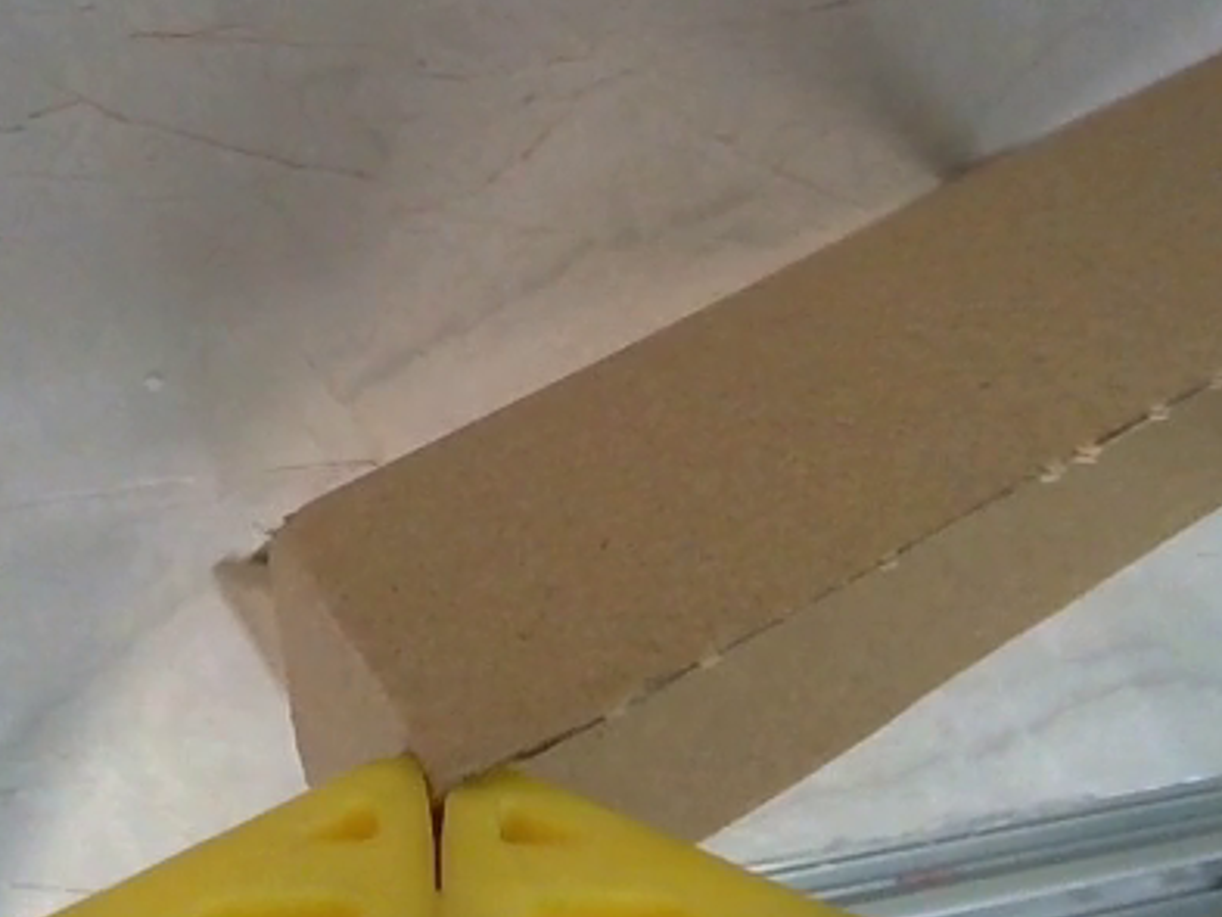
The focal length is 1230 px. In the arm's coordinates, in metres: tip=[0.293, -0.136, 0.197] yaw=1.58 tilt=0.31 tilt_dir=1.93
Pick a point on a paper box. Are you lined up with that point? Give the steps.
Paper box: at (853, 458)
Where the gripper would land: (186, 257)
Gap right in the image ≈ 0.051 m
Gap up in the image ≈ 0.015 m, ignoring height (the point only appears below the landing spot because of the viewpoint)
Image right, in the arm's axes = (cos(yaw), sin(yaw)) = (cos(1.58), sin(1.58)) = (-0.009, 1.000)
Image up, in the arm's axes = (-sin(yaw), cos(yaw)) = (-1.000, -0.009)
Move = gap right × image right + gap up × image up = 0.051 × (-0.009, 1.000) + 0.015 × (-1.000, -0.009) = (-0.015, 0.051) m
New position = tip + move = (0.293, -0.136) + (-0.015, 0.051) = (0.278, -0.085) m
Length of the move = √((-0.015)² + 0.051²) = 0.053 m
Lined up (within 0.02 m)? 0.053 ≥ 0.02, so no
